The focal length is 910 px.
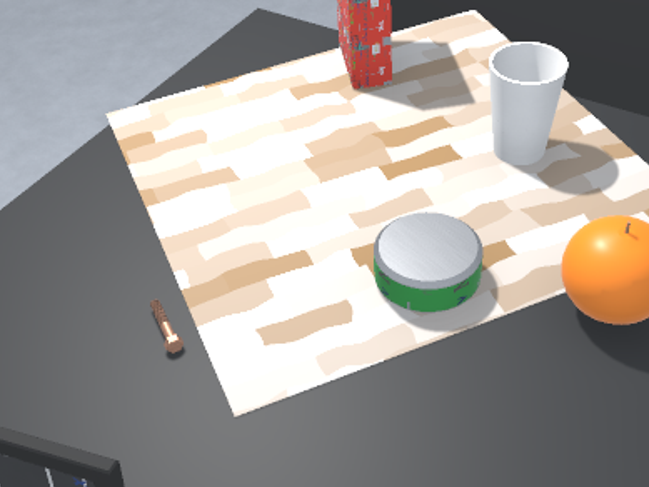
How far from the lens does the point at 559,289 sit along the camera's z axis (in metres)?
0.712

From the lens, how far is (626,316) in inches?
25.47

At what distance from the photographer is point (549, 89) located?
760 mm

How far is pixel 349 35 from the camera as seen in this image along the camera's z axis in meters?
0.888

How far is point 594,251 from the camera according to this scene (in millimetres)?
644

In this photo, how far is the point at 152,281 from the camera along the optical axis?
749 mm

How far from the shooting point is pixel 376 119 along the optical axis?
0.889 m

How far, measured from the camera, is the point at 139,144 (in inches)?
34.80

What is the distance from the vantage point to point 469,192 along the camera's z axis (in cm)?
80.2
